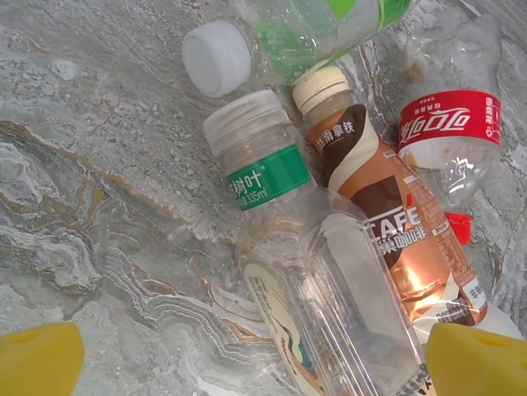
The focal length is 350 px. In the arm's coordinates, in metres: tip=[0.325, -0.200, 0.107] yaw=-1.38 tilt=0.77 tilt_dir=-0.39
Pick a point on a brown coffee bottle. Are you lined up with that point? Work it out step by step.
Brown coffee bottle: pixel (386, 204)
Spot straight below the gripper: (167, 311)
Offset right in the picture ≈ 0.100 m
Offset up in the picture ≈ 0.054 m
Picture right, in the arm's axes = (cos(yaw), sin(yaw)) = (cos(-1.38), sin(-1.38)) = (0.190, -0.982)
Picture up, in the arm's axes = (-sin(yaw), cos(yaw)) = (0.982, 0.190)
Move = offset right × picture right + offset up × picture up = 0.100 × (0.190, -0.982) + 0.054 × (0.982, 0.190) = (0.072, -0.088) m
New position = tip + move = (0.325, -0.200) + (0.072, -0.088) = (0.397, -0.288) m
Length of the move = √(0.072² + (-0.088)²) = 0.114 m
Lined up (within 0.02 m)? 0.114 ≥ 0.02, so no
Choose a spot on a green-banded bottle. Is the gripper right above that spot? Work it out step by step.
Green-banded bottle: pixel (258, 159)
Spot straight below the gripper: (167, 311)
Offset right in the picture ≈ 0.026 m
Offset up in the picture ≈ 0.068 m
Picture right, in the arm's axes = (cos(yaw), sin(yaw)) = (cos(-1.38), sin(-1.38)) = (0.190, -0.982)
Picture up, in the arm's axes = (-sin(yaw), cos(yaw)) = (0.982, 0.190)
Move = offset right × picture right + offset up × picture up = 0.026 × (0.190, -0.982) + 0.068 × (0.982, 0.190) = (0.072, -0.013) m
New position = tip + move = (0.325, -0.200) + (0.072, -0.013) = (0.397, -0.213) m
Length of the move = √(0.072² + (-0.013)²) = 0.073 m
Lined up (within 0.02 m)? 0.073 ≥ 0.02, so no
